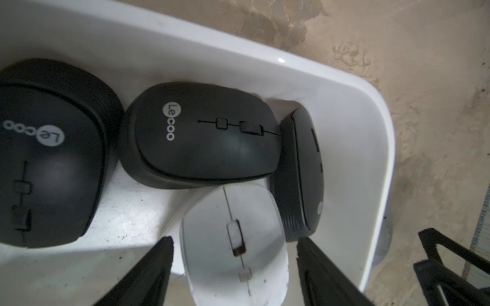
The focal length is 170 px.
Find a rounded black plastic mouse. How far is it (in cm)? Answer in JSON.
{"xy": [62, 111], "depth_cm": 7.4}
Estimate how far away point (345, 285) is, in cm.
6.2
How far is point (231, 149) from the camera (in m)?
0.092
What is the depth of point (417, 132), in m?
0.217
